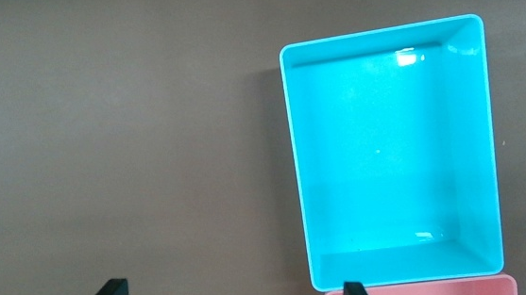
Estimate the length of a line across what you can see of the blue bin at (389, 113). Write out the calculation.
Real size ≈ 26.2 cm
Opposite edges: (295, 163), (493, 143)
Size in pixels = √((493 − 295)² + (163 − 143)²) = 199 px
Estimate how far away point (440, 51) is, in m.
0.528
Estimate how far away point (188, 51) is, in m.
0.563
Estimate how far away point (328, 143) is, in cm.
55.8
